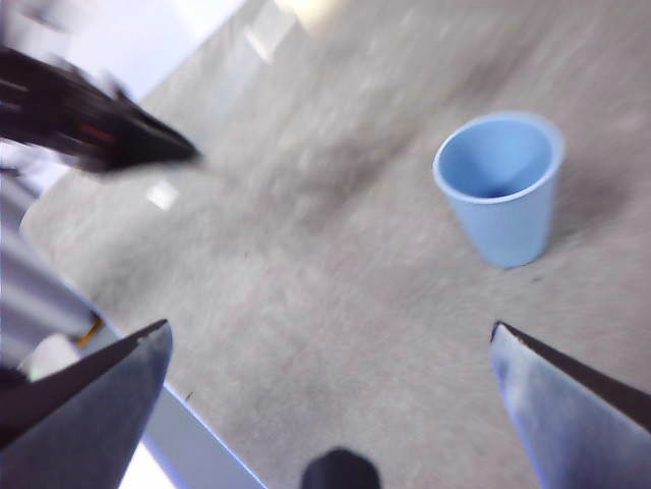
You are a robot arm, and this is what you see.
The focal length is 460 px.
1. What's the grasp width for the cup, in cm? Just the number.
8.3
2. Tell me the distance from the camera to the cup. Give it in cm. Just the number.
36.6
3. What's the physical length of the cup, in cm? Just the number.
11.6
